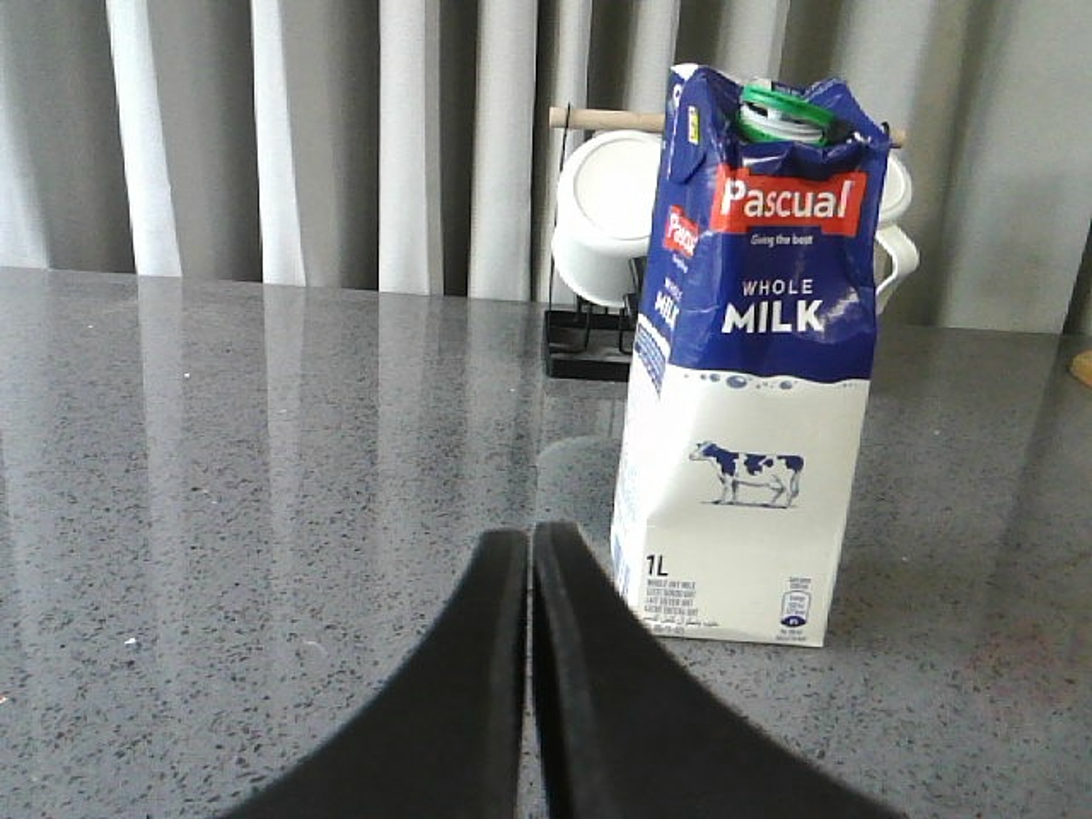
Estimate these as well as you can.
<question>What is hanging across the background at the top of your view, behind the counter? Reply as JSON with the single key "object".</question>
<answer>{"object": "curtain"}</answer>
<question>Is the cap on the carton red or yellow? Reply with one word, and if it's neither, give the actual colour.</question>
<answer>Green</answer>
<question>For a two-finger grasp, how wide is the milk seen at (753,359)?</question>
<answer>3.6 in</answer>
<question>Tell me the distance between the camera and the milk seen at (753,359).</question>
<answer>10.5 in</answer>
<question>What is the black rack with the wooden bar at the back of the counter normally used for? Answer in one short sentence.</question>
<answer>It is normally used for holding or hanging cups.</answer>
